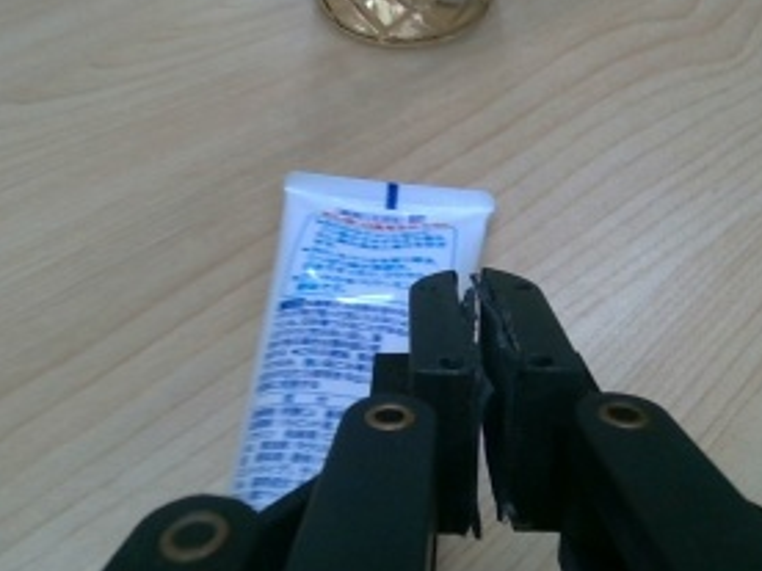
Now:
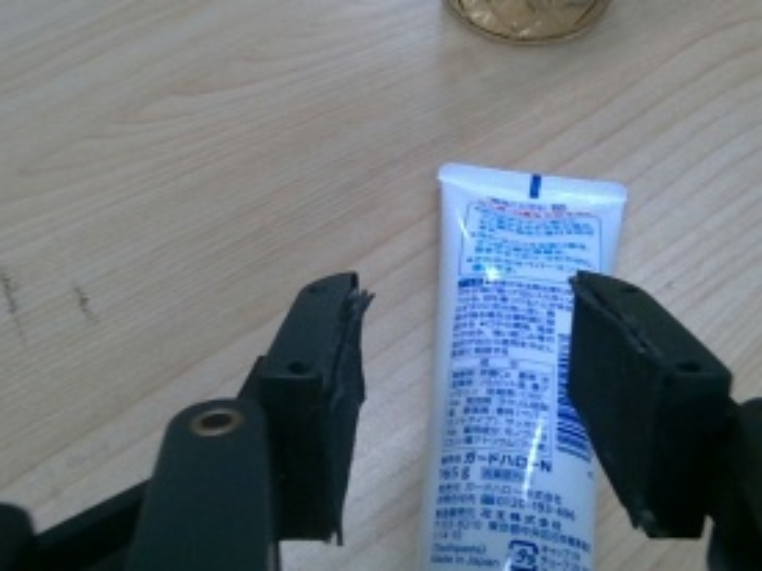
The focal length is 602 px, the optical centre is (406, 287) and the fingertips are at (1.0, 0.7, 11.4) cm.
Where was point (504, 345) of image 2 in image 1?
[314, 377]
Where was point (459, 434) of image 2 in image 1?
[247, 487]
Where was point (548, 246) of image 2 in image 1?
[390, 261]
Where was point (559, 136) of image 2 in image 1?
[428, 143]
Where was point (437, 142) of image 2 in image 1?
[293, 151]
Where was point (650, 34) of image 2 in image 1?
[534, 36]
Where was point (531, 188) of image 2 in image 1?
[387, 198]
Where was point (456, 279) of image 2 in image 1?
[277, 301]
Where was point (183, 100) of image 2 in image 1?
[15, 108]
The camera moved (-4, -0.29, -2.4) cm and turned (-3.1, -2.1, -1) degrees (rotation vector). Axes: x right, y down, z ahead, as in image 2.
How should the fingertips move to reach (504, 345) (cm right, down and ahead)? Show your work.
In image 1: (314, 377)
Lens distortion: small
Without the rotation = (314, 377) rotated by (3.1, 2.1, 1) degrees = (336, 342)
Disparity in x = 336 - 504 = -168 px
Pixels from centre = 336 - 406 = -70 px
Depth = (focal length * move right - pixels from centre * move ahead) / disparity = (602 * (-4) - (-70) * (-2.4)) / (-168) = (-2408 - 168) / (-168) = -2576 / (-168) = 15.3 cm
Right of the camera = (x - centre x) * depth / focal length = (504 - 406) * 15.3 / 602 = 2.5 cm
Down from the camera = (y - centre y) * depth / focal length = (345 - 287) * 15.3 / 602 = 1.5 cm
Offset = (right, down, depth) - fingertips = (2.5, 1.5, 15.3) - (1.0, 0.7, 11.4) = (1.5, 0.8, 3.9) cm
Between the fingers? no
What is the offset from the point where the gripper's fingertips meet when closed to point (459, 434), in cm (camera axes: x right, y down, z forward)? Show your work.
In image 1: (247, 487)
Lens distortion: small
Without the rotation = (247, 487) rotated by (3.1, 2.1, 1) degrees = (270, 447)
Disparity in x = 270 - 459 = -189 px
Pixels from centre = 270 - 406 = -136 px
Depth = (focal length * move right - pixels from centre * move ahead) / disparity = (602 * (-4) - (-136) * (-2.4)) / (-189) = (-2408 - 326.4) / (-189) = -2734.4 / (-189) = 14.5 cm
Right of the camera = (x - centre x) * depth / focal length = (459 - 406) * 14.5 / 602 = 1.3 cm
Down from the camera = (y - centre y) * depth / focal length = (434 - 287) * 14.5 / 602 = 3.5 cm
Offset = (right, down, depth) - fingertips = (1.3, 3.5, 14.5) - (1.0, 0.7, 11.4) = (0.3, 2.8, 3.1) cm
Between the fingers? no
